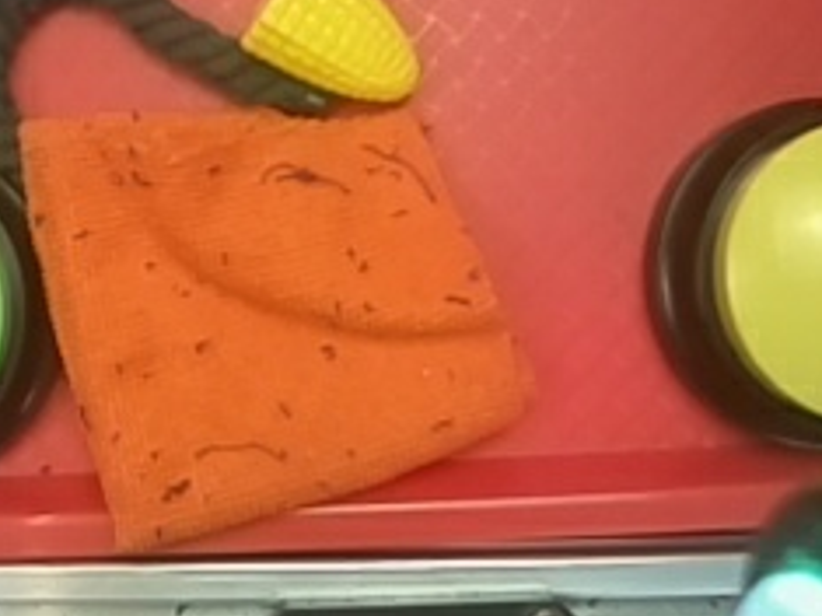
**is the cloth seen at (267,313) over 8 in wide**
No.

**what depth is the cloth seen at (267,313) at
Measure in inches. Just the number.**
10.7

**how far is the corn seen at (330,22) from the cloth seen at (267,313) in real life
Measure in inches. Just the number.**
2.8

